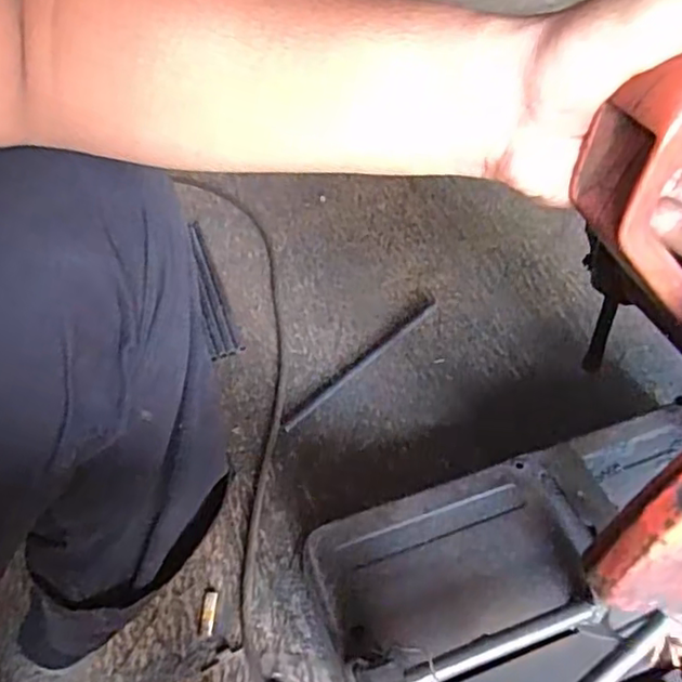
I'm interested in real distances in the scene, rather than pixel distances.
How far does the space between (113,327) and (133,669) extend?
0.391m

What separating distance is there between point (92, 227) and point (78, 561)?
289mm

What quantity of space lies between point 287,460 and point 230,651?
0.674 feet

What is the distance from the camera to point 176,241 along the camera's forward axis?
41.8 cm

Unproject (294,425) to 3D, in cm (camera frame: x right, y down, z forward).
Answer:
(-5.3, 9.8, 76.1)

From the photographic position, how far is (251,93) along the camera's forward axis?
10.66 inches

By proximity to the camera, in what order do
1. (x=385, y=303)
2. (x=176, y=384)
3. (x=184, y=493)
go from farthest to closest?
1. (x=385, y=303)
2. (x=184, y=493)
3. (x=176, y=384)

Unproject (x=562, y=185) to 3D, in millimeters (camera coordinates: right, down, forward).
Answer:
(86, -60, 255)

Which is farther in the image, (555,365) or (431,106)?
(555,365)

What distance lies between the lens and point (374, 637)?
54.4 centimetres

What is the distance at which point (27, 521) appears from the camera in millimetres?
390

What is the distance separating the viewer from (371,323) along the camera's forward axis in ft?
2.839

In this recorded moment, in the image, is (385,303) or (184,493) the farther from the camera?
(385,303)

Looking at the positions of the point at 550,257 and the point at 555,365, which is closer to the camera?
the point at 555,365

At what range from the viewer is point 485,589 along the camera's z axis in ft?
1.846

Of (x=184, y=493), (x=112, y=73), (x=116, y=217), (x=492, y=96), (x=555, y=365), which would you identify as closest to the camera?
(x=492, y=96)

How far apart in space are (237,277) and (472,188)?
1.267 ft

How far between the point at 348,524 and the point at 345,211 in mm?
565

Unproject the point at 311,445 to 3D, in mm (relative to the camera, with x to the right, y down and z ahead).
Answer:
(-34, 118, 747)

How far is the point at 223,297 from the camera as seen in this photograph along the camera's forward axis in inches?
35.95

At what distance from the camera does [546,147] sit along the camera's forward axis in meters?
0.244

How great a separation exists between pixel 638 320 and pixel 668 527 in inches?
24.53

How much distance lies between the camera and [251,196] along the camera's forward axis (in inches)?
42.48
